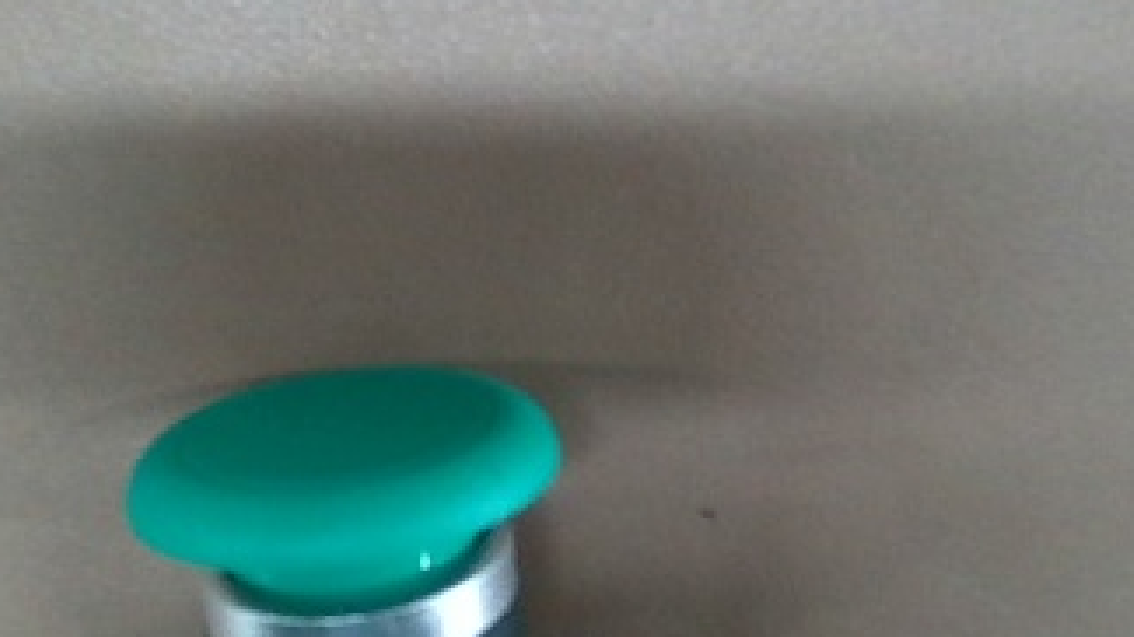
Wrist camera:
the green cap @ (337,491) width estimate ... 3.5 centimetres
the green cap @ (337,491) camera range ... 11.3 centimetres
